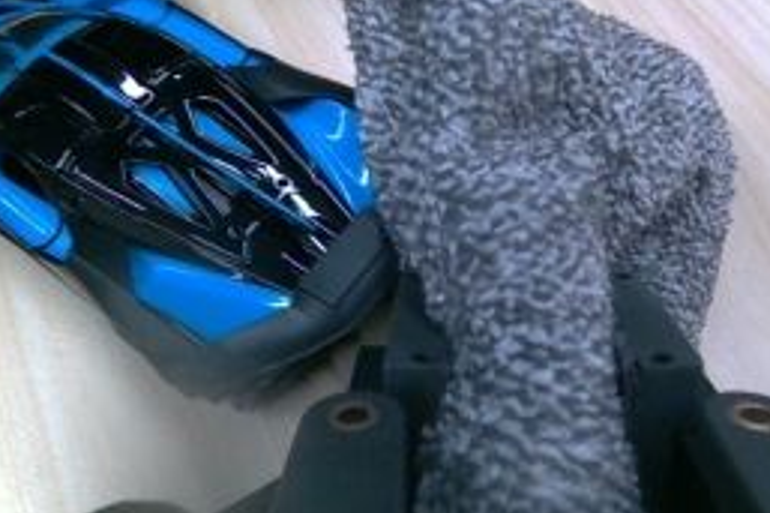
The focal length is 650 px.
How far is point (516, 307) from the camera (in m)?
0.079
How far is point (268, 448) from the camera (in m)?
0.129
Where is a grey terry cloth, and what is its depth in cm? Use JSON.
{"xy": [543, 130], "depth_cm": 9.3}
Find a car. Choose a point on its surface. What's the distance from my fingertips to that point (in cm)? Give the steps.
Where the fingertips would meet: pixel (508, 310), depth ≈ 11.2 cm
Car: pixel (151, 151), depth ≈ 13.0 cm
Forward = object depth - fingertip depth = 13.0 - 11.2 = 1.8 cm
Right of the fingertips ≈ -7.0 cm
Down from the fingertips ≈ -3.1 cm
Distance = √(forward² + right² + down²) = √(1.8² + (-7.0)² + (-3.1)²) = 7.9 cm
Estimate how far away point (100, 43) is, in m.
0.138
